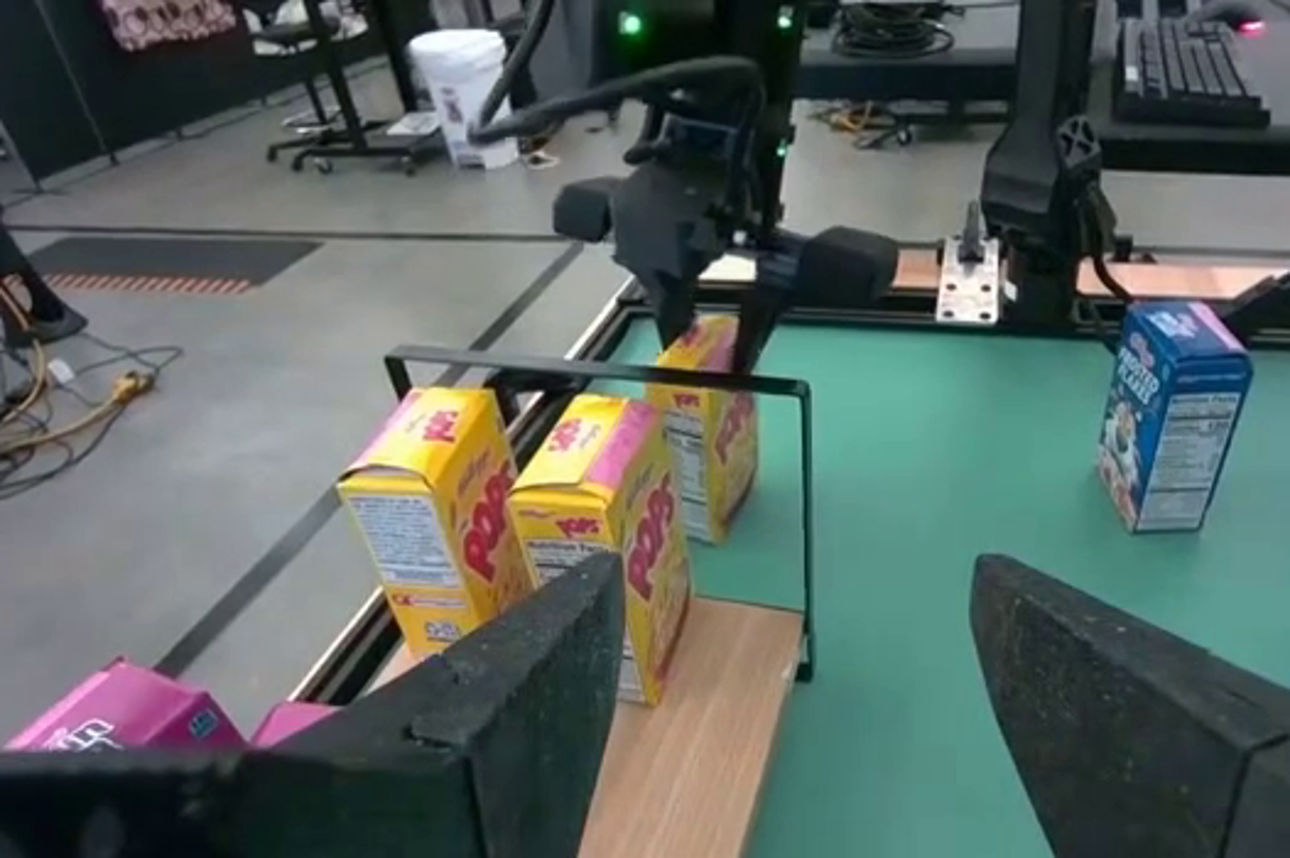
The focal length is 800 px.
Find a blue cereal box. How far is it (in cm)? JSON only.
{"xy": [1180, 364], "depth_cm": 41.6}
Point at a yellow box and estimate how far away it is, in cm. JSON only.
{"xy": [430, 479], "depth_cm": 30.8}
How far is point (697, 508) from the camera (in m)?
0.486
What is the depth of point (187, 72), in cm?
485.1
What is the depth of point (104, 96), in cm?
452.0
